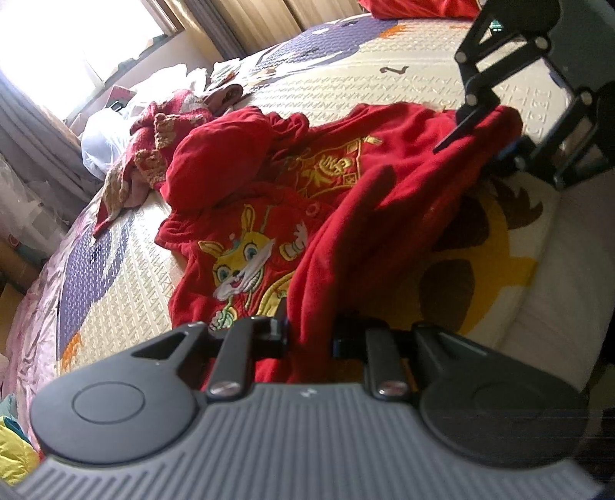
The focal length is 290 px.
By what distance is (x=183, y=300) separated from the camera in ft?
0.739

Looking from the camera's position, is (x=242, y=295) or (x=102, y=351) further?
(x=102, y=351)

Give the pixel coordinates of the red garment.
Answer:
(346, 215)

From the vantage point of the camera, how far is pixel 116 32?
58.49 inches

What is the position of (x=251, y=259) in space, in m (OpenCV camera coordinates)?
(-0.046, 0.016, 0.229)

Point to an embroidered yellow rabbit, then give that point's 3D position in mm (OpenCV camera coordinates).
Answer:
(238, 265), at (-58, 22, 233)

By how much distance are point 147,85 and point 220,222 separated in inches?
59.45

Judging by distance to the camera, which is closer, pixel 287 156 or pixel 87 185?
pixel 287 156

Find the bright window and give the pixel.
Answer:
(69, 50)

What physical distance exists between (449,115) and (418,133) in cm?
3.8

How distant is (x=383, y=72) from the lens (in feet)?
1.192

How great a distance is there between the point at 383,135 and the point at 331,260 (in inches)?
6.40

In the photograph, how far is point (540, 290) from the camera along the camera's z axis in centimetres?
12.3

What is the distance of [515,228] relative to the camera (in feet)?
0.485

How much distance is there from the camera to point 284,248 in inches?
8.49

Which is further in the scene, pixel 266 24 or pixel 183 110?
pixel 266 24

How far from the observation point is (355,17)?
2.209 feet

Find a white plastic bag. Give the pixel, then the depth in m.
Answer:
[96,142], 0.948 m

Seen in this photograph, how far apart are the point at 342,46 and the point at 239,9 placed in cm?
152.3

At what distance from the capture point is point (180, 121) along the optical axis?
51.8cm

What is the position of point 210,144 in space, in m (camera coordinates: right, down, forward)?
(-0.091, -0.088, 0.246)
